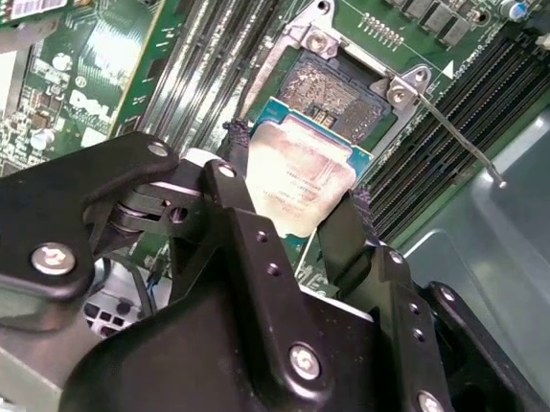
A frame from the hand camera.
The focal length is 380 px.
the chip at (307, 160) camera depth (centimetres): 14
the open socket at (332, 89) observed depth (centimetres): 18
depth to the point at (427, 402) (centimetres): 7
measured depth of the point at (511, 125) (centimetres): 19
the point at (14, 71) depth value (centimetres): 17
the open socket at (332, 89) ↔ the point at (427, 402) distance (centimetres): 14
